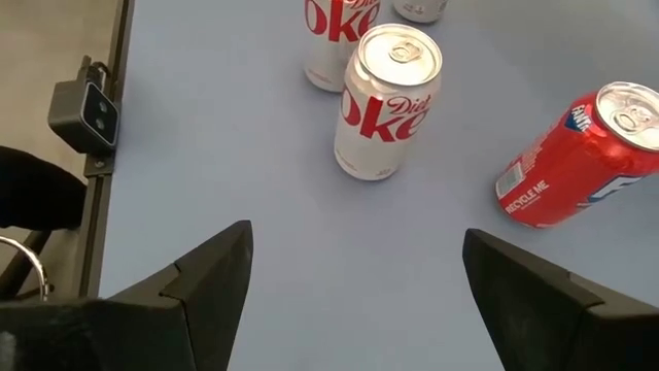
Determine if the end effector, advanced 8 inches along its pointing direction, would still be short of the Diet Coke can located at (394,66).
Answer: No
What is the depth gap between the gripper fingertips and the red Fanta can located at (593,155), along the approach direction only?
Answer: That'd be 10.5 centimetres.
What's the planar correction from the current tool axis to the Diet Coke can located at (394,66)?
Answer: Go 2.7 centimetres right and 5.4 centimetres up.
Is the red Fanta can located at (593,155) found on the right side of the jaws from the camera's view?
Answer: Yes
